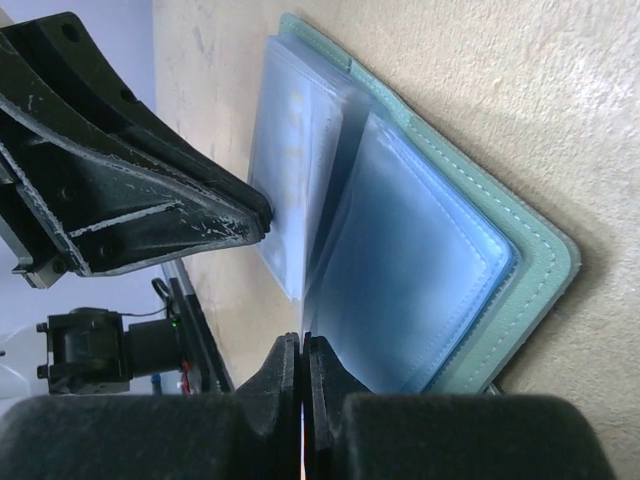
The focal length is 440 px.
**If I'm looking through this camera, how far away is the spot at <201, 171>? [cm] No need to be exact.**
18

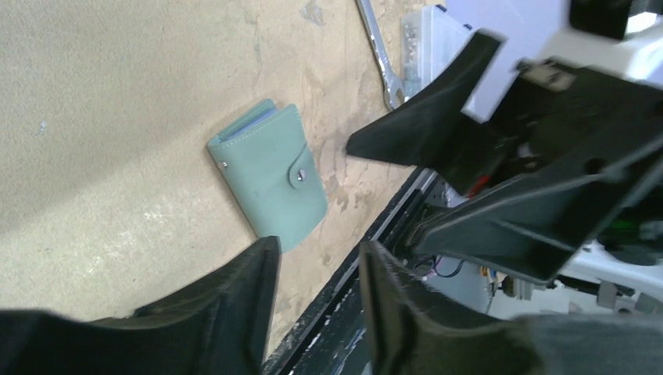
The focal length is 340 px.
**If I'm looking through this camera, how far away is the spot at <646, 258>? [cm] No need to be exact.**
26

